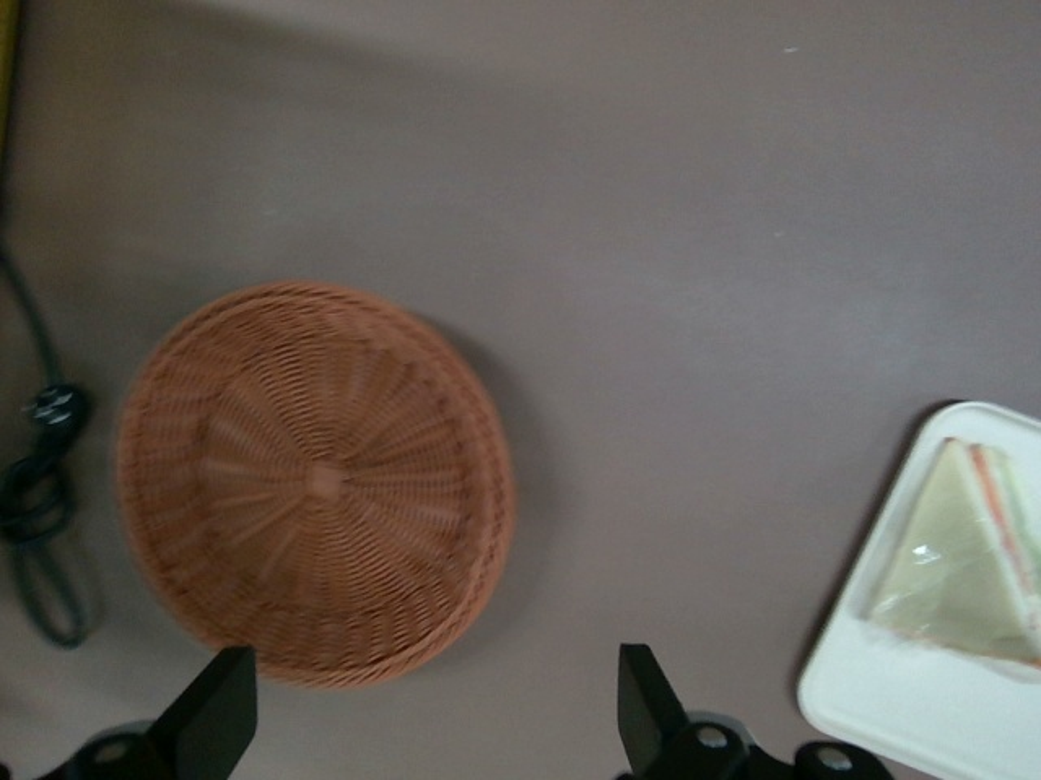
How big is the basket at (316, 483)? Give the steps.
Physical size ≈ 28.9 cm
Edge pixels: (315, 283), (315, 684)
Size in pixels = 684 - 283 = 401 px
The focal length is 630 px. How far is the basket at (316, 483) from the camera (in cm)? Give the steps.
Distance = focal length * physical size / size in pixels = 630 * 28.9 / 401 = 45.4 cm
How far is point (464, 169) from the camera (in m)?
0.454
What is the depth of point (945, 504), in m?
0.431
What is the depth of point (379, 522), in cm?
47.9
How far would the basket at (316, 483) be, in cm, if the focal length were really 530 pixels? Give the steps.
Distance = focal length * physical size / size in pixels = 530 * 28.9 / 401 = 38.2 cm
